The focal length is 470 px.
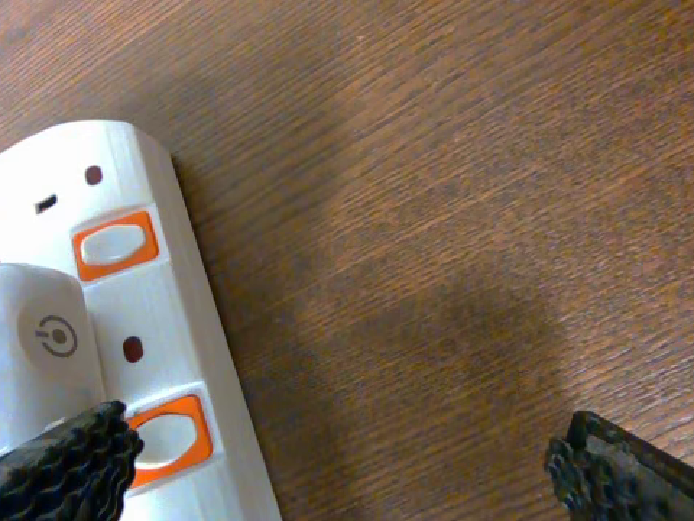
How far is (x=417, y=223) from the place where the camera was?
13.1 cm

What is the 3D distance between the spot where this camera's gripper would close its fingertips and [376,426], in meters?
0.03

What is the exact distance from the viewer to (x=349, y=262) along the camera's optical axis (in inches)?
5.29

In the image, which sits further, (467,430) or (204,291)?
(204,291)

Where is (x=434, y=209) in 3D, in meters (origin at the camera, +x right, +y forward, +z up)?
(0.024, 0.131, 0.014)

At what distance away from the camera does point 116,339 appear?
0.12 metres

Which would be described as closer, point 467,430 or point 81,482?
point 81,482

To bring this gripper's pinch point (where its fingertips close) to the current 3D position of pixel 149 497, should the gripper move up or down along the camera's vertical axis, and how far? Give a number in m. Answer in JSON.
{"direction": "down", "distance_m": 0.019}

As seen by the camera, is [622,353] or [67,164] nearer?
[622,353]

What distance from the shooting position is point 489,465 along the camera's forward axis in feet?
0.36

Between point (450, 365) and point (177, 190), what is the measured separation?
98 mm

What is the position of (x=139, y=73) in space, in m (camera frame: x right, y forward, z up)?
(-0.081, 0.182, 0.073)

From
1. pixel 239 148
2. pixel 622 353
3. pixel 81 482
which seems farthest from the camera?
pixel 239 148

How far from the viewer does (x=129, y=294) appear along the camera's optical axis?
0.401ft

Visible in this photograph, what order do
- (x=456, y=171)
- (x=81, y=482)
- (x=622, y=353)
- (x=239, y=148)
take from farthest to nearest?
1. (x=239, y=148)
2. (x=456, y=171)
3. (x=622, y=353)
4. (x=81, y=482)

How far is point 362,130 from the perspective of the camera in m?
0.14

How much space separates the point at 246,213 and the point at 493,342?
83 mm

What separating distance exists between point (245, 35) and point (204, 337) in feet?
0.37

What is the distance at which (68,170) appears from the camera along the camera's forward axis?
141 millimetres

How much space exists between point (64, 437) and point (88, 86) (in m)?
0.16

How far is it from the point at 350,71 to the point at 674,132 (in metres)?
0.09

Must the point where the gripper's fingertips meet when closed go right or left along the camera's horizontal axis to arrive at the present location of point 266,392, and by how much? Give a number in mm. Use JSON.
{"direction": "left", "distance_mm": 23}

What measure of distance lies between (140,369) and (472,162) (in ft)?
0.34

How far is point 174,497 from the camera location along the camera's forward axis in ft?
0.34

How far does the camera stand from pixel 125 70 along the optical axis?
185mm

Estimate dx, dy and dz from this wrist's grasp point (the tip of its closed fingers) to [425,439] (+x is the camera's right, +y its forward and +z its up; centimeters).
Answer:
(1.9, 2.1, -1.0)

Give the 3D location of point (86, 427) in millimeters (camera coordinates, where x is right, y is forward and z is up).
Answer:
(-45, 80, -29)
